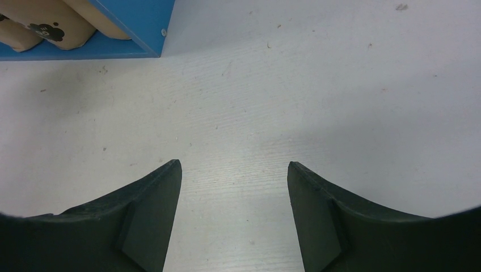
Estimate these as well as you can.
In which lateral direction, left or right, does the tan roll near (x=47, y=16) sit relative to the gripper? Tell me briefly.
For alignment with the tan roll near (x=47, y=16), the direction of travel is left.
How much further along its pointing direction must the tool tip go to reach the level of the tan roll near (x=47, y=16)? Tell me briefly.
The approach depth from the fingertips to the tan roll near (x=47, y=16) is about 25.1 centimetres.
